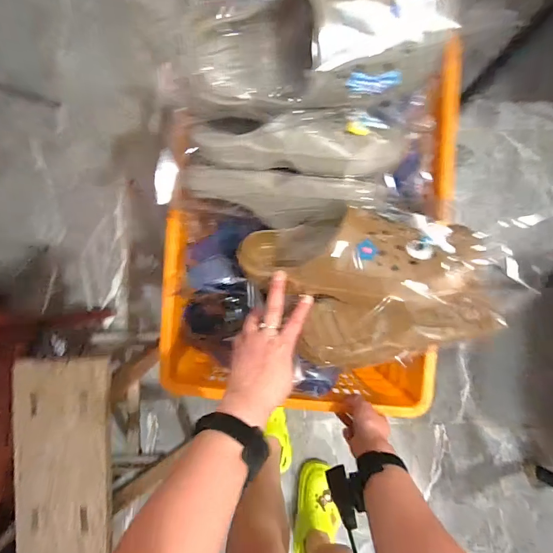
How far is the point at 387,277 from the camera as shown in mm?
456

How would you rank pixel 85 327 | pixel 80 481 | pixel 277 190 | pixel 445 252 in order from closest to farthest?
pixel 445 252 < pixel 277 190 < pixel 80 481 < pixel 85 327

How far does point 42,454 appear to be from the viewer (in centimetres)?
58.4

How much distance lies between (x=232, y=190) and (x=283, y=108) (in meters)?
0.12

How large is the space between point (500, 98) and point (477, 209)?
298mm

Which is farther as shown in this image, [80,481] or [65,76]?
[65,76]

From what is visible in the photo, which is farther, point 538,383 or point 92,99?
point 538,383

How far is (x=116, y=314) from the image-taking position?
1.06 m

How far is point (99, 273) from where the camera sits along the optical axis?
1.07 metres

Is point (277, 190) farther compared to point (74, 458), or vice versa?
point (74, 458)

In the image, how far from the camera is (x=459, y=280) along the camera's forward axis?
0.43m

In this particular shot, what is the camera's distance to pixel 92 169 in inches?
42.39

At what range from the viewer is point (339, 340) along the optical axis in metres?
0.47

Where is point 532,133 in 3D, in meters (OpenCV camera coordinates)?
(0.708, -0.400, 1.102)

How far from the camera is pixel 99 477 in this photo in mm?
592

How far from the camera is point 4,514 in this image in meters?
0.59

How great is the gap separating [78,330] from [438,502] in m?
1.15

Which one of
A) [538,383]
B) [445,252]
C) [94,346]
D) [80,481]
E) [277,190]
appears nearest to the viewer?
[445,252]

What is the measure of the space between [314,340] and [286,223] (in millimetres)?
169

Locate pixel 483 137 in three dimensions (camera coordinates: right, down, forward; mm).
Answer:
(588, -398, 1118)

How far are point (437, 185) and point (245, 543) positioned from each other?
0.71 m

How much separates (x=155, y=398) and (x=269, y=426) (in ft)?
1.15

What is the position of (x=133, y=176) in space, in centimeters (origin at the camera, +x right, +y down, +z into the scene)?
(-43.6, -30.2, 107.9)
